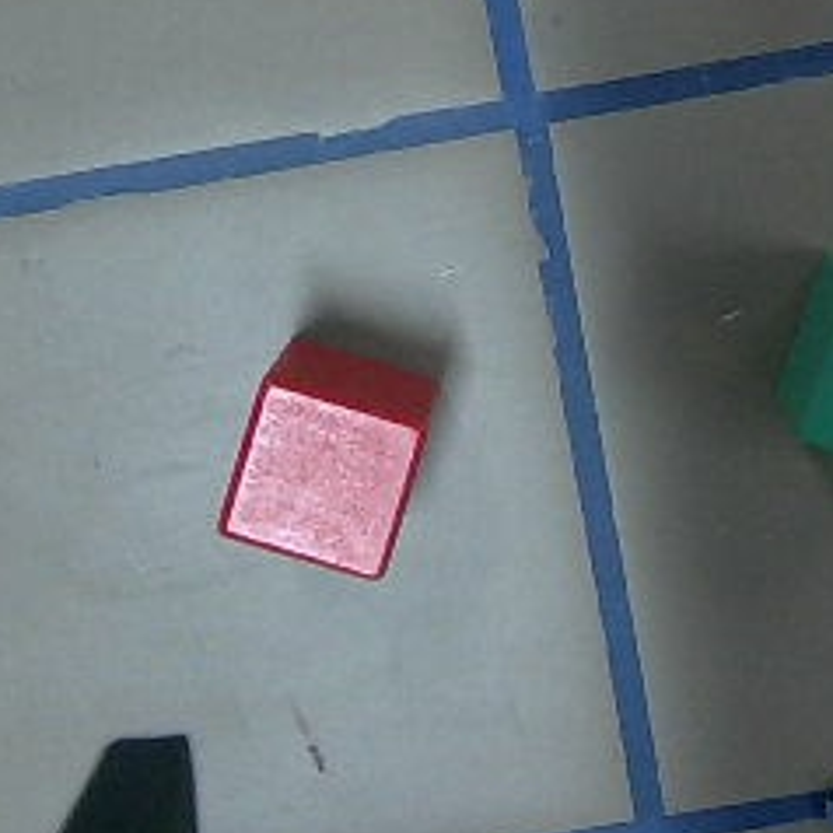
In this image, is the red block at (x=337, y=428) narrower than 80 millimeters? Write 1 for yes and 0 for no.

1

What's the distance from my viewpoint to the red block at (x=337, y=428), in mm?

Roughly 456 millimeters.

